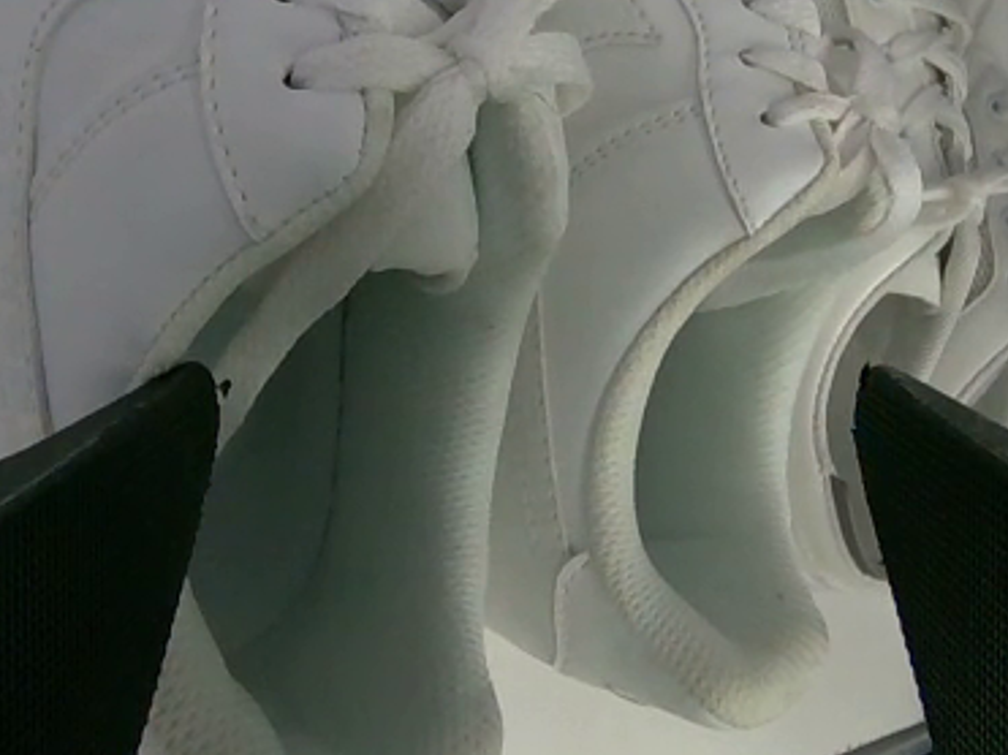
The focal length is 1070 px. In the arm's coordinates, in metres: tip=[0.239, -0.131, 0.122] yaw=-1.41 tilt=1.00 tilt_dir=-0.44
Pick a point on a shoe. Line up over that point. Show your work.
Shoe: at (240, 93)
Going straight down, the gripper lands at: (398, 365)
Gap right in the picture ≈ -0.035 m
Gap up in the picture ≈ 0.042 m
Picture right, in the arm's axes = (cos(yaw), sin(yaw)) = (cos(-1.41), sin(-1.41)) = (0.160, -0.987)
Picture up, in the arm's axes = (-sin(yaw), cos(yaw)) = (0.987, 0.160)
Move = gap right × picture right + gap up × picture up = -0.035 × (0.160, -0.987) + 0.042 × (0.987, 0.160) = (0.036, 0.041) m
Goal = tip + move = (0.239, -0.131) + (0.036, 0.041) = (0.275, -0.090) m
Length of the move = √(0.036² + 0.041²) = 0.055 m
Lined up to begin with (within 0.02 m)? 0.055 ≥ 0.02, so no
